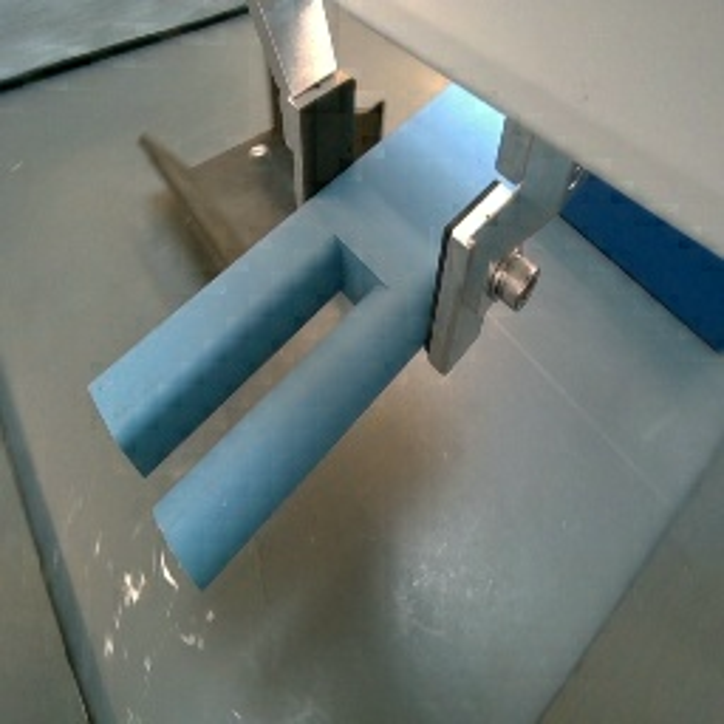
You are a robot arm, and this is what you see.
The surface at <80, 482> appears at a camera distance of 21.4 centimeters.
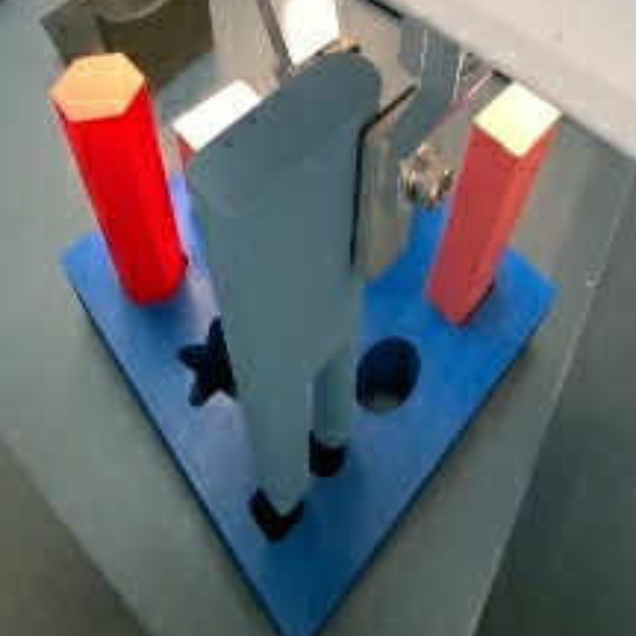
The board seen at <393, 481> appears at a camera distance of 23.8 centimeters.
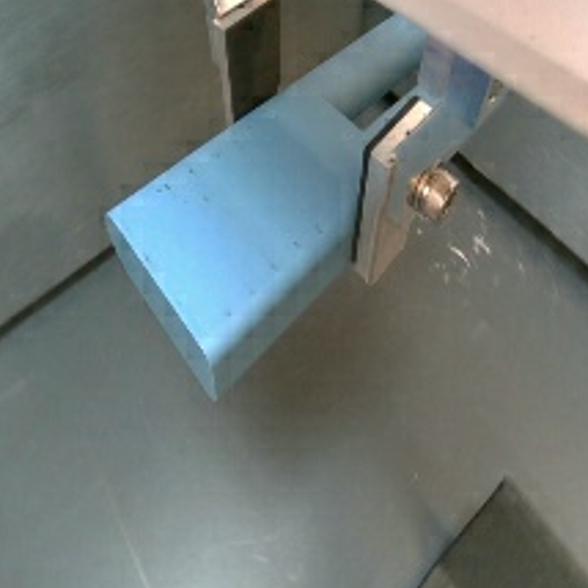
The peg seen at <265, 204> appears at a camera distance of 12.6 centimeters.
